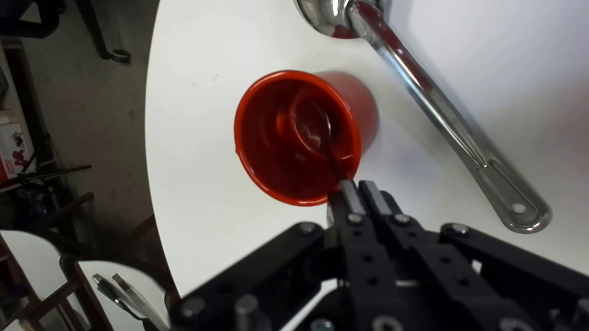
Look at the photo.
Work out how much farther pixel <92, 198> lies from the camera than the spoon located at <423, 89> does.
Answer:
57.8 in
how far is it the spoon located at <423, 89> to pixel <239, 155>
Answer:
5.5 in
Estimate the distance between the camera and pixel <518, 21>.
Answer:
8.4 in
What is the distance between pixel <298, 234> and pixel <119, 308>, measured point to point?
Answer:
48.5 in
depth from camera for pixel <180, 156>
Answer:
15.2 in
Give me the depth of pixel <119, 308>.
Answer:
43.7 in
